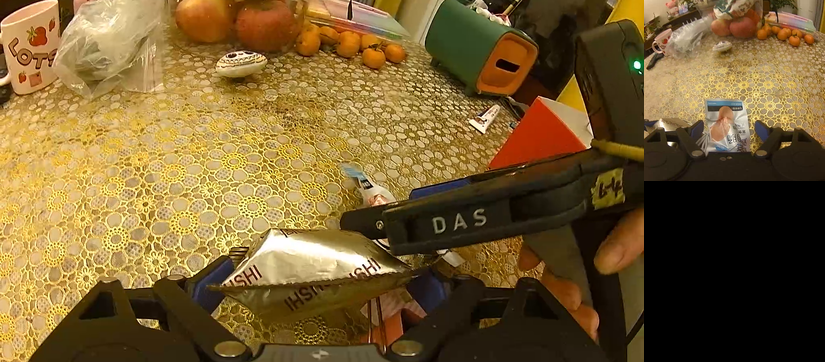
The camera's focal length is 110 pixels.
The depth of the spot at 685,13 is 125 centimetres.
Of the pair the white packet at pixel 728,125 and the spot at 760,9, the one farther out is the spot at 760,9.
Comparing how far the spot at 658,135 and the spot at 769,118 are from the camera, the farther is the spot at 769,118.
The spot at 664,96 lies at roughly 24 centimetres from the camera.
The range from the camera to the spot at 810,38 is 25 centimetres.
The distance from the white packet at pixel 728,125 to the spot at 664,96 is 20 centimetres.
